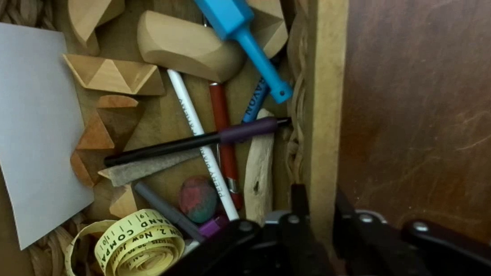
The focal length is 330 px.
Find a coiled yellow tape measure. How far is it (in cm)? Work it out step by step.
Location: (140, 246)
Opposite edges: (66, 271), (182, 238)
Size in the image = sqrt((182 - 66)**2 + (271 - 238)**2) = 121 px
True size ~ 7.8 cm
Distance from the camera = focal length * true size / size in the image = 330 * 7.8 / 121 = 21.3 cm
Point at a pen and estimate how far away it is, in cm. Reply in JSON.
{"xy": [265, 125], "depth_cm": 20.8}
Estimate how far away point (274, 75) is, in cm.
19.0
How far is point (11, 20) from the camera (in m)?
0.184
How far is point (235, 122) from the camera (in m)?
0.226
